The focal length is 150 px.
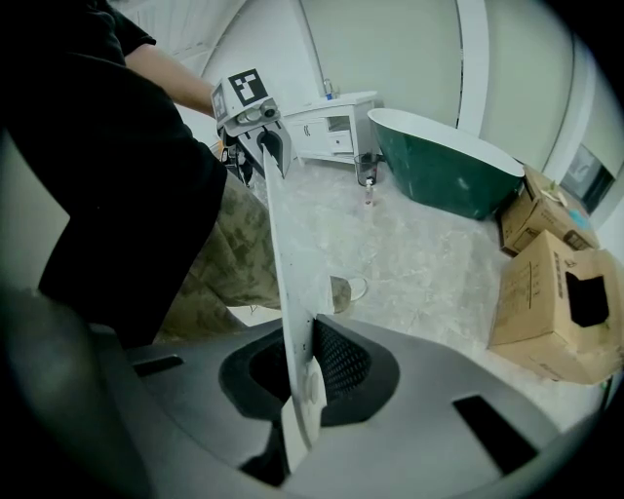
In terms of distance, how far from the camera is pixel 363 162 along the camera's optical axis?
57.07 inches

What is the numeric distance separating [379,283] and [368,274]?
96mm

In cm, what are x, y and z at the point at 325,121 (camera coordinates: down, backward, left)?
(-128.6, -128.6, -12.7)

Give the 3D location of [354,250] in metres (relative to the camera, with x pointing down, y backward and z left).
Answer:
(0.051, -1.067, -0.305)

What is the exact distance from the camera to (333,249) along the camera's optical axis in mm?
1118

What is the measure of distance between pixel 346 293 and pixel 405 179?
1.04m

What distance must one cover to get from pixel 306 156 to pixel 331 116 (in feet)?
2.43

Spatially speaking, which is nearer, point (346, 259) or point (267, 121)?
point (267, 121)

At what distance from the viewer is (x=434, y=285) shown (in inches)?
30.28

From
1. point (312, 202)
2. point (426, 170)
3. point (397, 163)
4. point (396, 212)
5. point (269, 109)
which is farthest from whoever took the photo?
point (312, 202)

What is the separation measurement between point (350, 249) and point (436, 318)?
72.9 centimetres

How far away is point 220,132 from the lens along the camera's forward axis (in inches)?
8.61

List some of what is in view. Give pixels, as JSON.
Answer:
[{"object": "mat", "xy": [286, 254]}]

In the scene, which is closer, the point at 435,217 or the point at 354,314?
the point at 354,314

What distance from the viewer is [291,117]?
147.3cm

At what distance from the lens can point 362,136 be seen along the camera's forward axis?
1.27 meters

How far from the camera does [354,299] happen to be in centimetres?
87.3

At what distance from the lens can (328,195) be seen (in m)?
1.52
